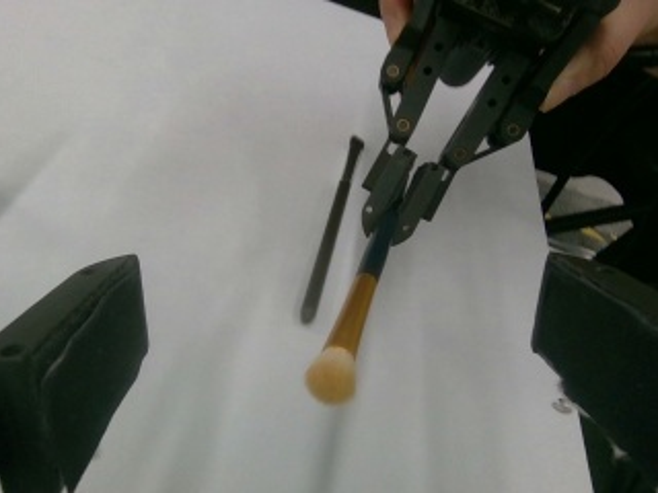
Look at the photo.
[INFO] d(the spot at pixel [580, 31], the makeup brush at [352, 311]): 14.0cm.
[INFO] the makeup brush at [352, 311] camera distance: 12.2cm.
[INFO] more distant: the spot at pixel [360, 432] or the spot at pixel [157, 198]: The spot at pixel [157, 198].
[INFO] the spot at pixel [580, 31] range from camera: 17.2cm.
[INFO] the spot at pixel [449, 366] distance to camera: 22.4cm.
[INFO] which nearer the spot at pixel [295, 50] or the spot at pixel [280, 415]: The spot at pixel [280, 415].
